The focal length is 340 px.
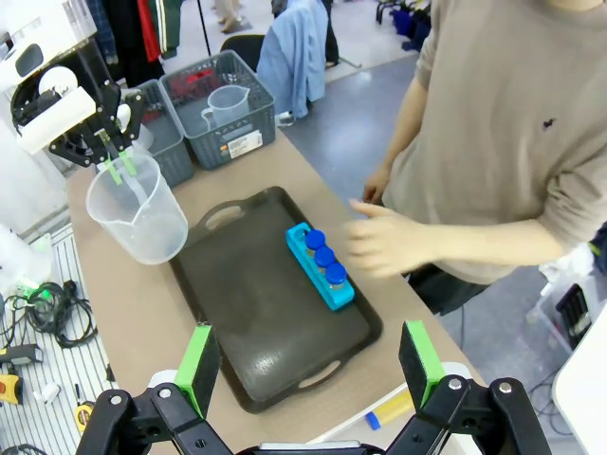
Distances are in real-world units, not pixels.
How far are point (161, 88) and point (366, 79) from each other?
199.2 centimetres

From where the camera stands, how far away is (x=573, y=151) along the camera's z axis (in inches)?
13.60

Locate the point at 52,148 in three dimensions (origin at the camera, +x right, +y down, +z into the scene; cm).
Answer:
(-27.9, -9.4, 30.2)

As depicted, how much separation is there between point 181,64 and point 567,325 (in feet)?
10.231

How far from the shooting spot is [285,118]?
2.128 metres

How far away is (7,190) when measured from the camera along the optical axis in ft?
4.739

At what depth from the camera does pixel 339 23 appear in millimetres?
2906

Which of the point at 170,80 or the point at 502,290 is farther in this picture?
the point at 502,290

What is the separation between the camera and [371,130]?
2120 mm

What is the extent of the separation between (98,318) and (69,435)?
0.358m

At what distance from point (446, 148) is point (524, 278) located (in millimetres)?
1430

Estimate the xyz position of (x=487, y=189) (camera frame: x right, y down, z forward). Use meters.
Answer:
(0.297, -0.072, 0.503)

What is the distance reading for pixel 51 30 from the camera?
209mm

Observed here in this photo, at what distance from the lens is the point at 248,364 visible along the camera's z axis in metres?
0.583

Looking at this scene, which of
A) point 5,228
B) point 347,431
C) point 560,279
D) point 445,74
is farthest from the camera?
point 560,279

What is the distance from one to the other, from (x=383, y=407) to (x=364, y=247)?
0.292 meters

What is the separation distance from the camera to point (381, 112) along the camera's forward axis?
2207 millimetres

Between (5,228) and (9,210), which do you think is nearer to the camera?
(5,228)

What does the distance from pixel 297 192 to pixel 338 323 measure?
306 millimetres

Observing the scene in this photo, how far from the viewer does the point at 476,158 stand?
48.8 centimetres

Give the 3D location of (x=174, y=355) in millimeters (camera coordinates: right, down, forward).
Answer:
(-246, 232, 594)

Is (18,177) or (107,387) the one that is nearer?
(107,387)

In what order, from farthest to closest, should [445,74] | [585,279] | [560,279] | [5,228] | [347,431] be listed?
[560,279]
[585,279]
[5,228]
[347,431]
[445,74]
